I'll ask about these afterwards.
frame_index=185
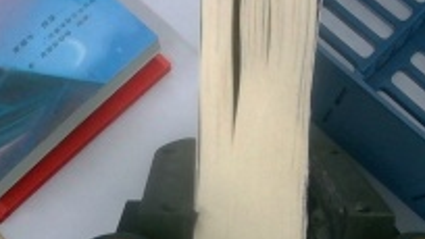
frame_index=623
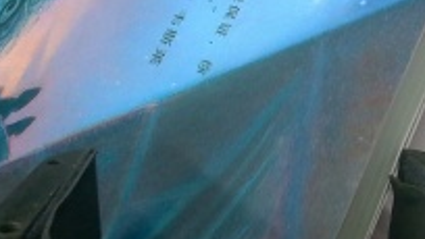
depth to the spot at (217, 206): 9.7 cm
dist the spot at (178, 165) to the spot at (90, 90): 5.8 cm
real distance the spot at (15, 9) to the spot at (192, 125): 12.9 cm
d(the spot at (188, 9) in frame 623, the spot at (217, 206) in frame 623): 7.6 cm
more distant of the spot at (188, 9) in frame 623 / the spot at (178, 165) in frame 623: The spot at (188, 9) in frame 623
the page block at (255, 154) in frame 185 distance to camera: 8.1 cm
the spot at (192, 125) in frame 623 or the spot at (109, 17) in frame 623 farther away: The spot at (109, 17) in frame 623
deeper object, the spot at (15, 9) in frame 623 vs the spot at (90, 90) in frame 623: The spot at (15, 9) in frame 623
